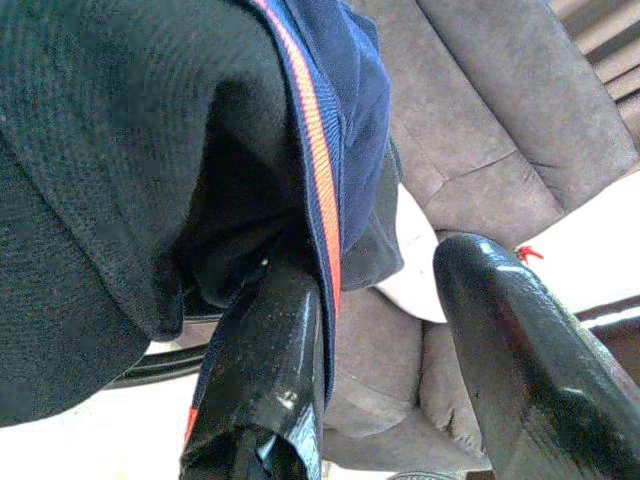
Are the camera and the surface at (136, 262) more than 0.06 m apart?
yes
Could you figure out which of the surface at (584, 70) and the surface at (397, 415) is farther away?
It would be the surface at (584, 70).
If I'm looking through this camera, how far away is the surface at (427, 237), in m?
That's 0.708 m.
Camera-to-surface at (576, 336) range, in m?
0.061 m from the camera.
